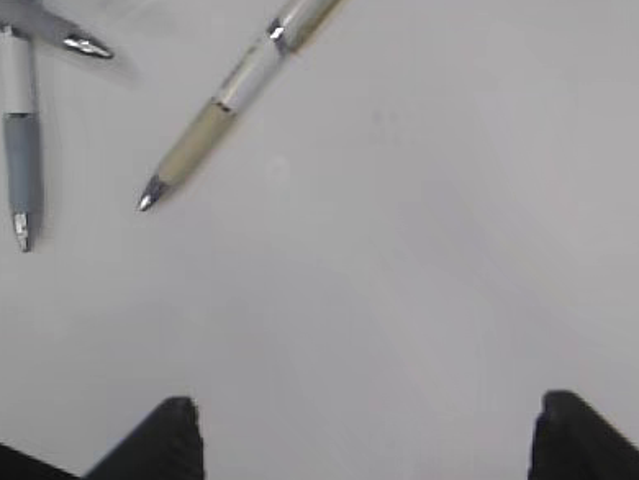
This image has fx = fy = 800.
Prompt: how far the spot at (439, 395) from the spot at (574, 15)
[A] 9.5 centimetres
[B] 29.2 centimetres
[C] 16.6 centimetres
Response: C

Prompt: how far is the spot at (274, 233) from the spot at (172, 230) in real life
[A] 6.1 centimetres
[B] 4.2 centimetres
Response: B

Prompt: How far does the spot at (574, 15) lie from the point of view of this shot?
[A] 32.2 centimetres
[B] 15.1 centimetres
[C] 22.0 centimetres
[D] 47.1 centimetres
Response: A

Prompt: How far from the camera would you say the spot at (559, 353) is?
[A] 80.5 centimetres
[B] 51.8 centimetres
[C] 21.4 centimetres
[D] 33.3 centimetres
Response: D

Prompt: Tell me how far into the scene the spot at (274, 233) sits, measured from the camera.
[A] 53.3 centimetres
[B] 33.6 centimetres
[C] 133.5 centimetres
[D] 84.3 centimetres
Response: B

Prompt: 59 centimetres — is the spot at (94, 392) closer than that to the camera?
[A] No
[B] Yes
Response: B

Prompt: What's the camera depth reading for the spot at (584, 331)?
[A] 18.0 centimetres
[B] 33.1 centimetres
Response: B

Prompt: What's the length of the vector from the spot at (559, 353) to the spot at (94, 392)?
[A] 29.5 centimetres
[B] 13.2 centimetres
[C] 8.8 centimetres
[D] 19.7 centimetres
Response: D

